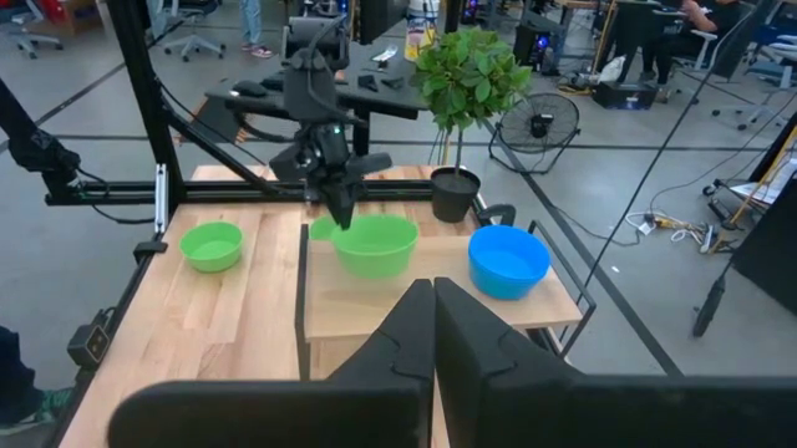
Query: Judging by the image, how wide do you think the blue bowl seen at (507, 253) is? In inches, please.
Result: 4.5 in
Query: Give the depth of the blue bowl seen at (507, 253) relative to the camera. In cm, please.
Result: 63.1 cm
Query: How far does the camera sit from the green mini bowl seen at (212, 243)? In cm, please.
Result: 82.8 cm
